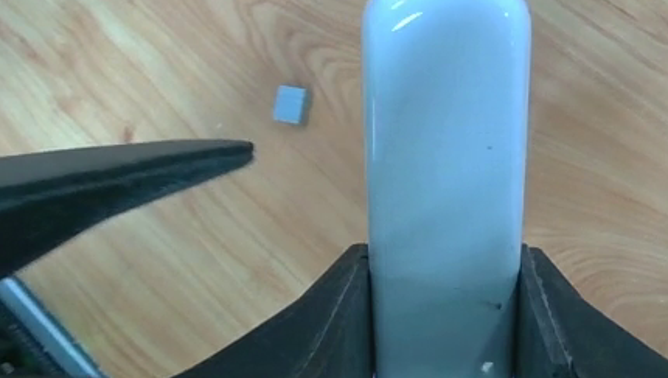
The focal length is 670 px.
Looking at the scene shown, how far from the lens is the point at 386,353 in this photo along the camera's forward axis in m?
0.126

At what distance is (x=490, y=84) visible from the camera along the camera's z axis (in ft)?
0.345

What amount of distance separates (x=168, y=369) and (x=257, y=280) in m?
0.058

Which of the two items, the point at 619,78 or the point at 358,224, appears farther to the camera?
the point at 358,224

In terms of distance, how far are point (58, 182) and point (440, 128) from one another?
61 mm

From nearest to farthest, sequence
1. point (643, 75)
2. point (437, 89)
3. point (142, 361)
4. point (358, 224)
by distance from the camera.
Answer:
1. point (437, 89)
2. point (643, 75)
3. point (358, 224)
4. point (142, 361)

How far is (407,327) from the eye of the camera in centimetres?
12.3

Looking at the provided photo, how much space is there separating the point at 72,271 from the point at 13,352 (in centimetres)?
4.3

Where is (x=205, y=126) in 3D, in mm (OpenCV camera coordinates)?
(-53, -27, 299)

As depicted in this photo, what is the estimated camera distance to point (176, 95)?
0.306 meters

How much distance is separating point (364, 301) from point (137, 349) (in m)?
0.208

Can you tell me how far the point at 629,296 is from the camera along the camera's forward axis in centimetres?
22.5

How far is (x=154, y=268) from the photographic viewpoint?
0.307 meters

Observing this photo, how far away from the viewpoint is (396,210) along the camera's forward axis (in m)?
0.117

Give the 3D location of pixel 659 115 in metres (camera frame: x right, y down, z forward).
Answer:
(0.116, -0.026, 0.223)

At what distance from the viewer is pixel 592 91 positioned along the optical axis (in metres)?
0.233

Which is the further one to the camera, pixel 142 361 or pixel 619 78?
pixel 142 361

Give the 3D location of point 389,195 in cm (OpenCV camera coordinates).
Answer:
(1.0, 0.1, 11.6)

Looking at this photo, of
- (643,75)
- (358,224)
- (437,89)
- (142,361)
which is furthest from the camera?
(142,361)

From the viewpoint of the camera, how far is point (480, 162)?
0.110 m

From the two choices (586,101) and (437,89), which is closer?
(437,89)

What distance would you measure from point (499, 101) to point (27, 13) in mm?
299
